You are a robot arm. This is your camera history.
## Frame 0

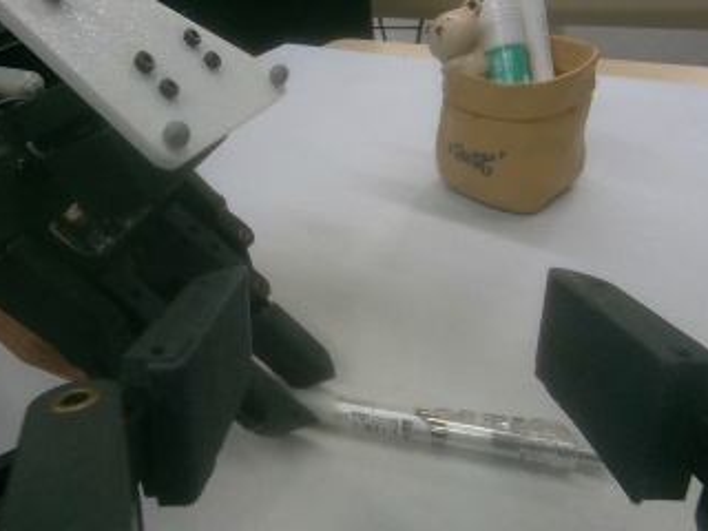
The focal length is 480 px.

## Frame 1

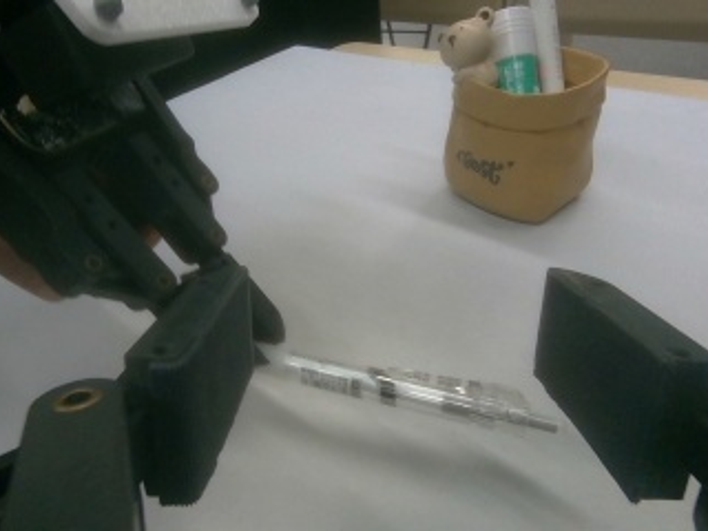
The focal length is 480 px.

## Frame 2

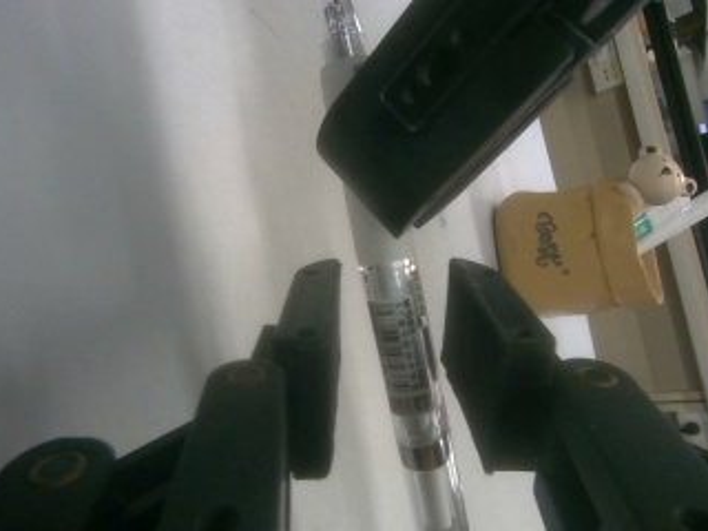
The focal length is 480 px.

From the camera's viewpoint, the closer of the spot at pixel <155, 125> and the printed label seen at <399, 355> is the printed label seen at <399, 355>.
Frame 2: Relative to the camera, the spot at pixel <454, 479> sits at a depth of 0.101 meters.
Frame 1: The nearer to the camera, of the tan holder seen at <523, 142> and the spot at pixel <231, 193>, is the tan holder seen at <523, 142>.
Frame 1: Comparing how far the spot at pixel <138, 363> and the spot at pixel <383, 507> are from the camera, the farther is the spot at pixel <383, 507>.
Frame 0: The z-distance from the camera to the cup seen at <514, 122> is 0.240 meters.
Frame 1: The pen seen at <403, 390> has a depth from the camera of 0.163 meters.
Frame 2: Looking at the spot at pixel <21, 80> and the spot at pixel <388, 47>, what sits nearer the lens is the spot at pixel <388, 47>.
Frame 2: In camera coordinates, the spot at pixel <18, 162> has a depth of 0.094 meters.
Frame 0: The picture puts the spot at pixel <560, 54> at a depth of 0.264 meters.
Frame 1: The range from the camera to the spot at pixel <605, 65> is 0.242 meters.
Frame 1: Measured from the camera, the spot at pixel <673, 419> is 0.068 meters away.
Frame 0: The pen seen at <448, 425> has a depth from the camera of 0.173 meters.
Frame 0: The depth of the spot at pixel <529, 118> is 0.236 meters.
